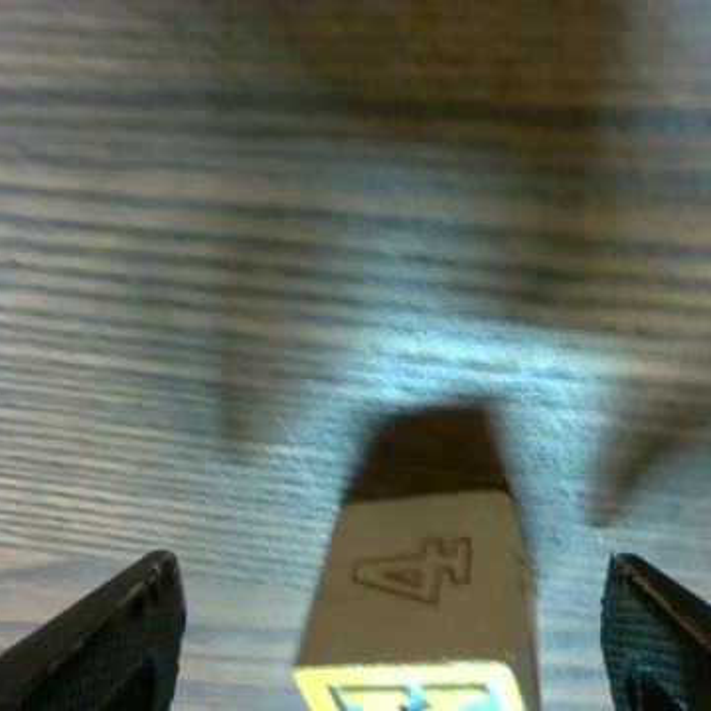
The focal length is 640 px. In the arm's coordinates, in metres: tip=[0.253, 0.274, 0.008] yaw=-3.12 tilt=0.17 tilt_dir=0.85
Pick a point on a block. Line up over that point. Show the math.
Block: pixel (419, 638)
Going straight down, the gripper lands at: (387, 588)
Error right in the image ≈ 0.005 m
Error up in the image ≈ 0.005 m (measured in the arm's xy plane; from this camera angle, the point appears below the landing spot)
Image right, in the arm's axes = (cos(yaw), sin(yaw)) = (cos(-3.12), sin(-3.12)) = (-1.000, -0.022)
Image up, in the arm's axes = (-sin(yaw), cos(yaw)) = (0.022, -1.000)
Move = error right × image right + error up × image up = 0.005 × (-1.000, -0.022) + 0.005 × (0.022, -1.000) = (-0.005, -0.005) m
New position = tip + move = (0.253, 0.274) + (-0.005, -0.005) = (0.248, 0.269) m
Length of the move = √((-0.005)² + (-0.005)²) = 0.007 m
Lined up already (within 0.02 m)? 0.007 < 0.02, so yes
